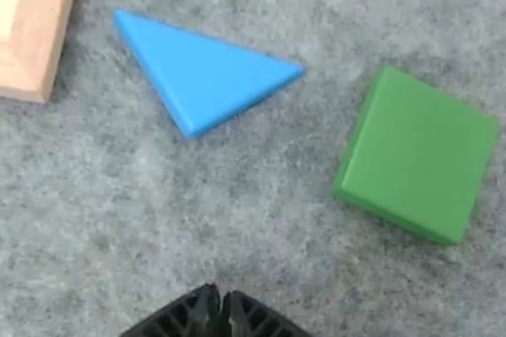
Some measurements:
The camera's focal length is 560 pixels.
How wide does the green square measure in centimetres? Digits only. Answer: 3.6
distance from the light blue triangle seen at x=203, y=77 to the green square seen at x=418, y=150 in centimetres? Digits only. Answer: 5.7
